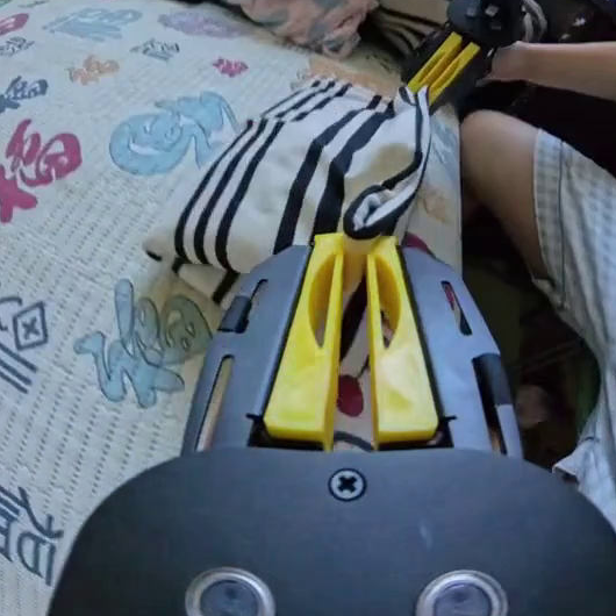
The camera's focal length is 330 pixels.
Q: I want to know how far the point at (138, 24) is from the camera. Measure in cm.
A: 35.9 cm.
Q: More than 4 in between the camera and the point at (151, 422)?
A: Yes.
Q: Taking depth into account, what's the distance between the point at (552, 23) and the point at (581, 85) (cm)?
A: 36.3 cm.
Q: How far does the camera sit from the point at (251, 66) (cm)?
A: 37.8 cm.
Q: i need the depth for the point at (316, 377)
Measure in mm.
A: 77 mm.
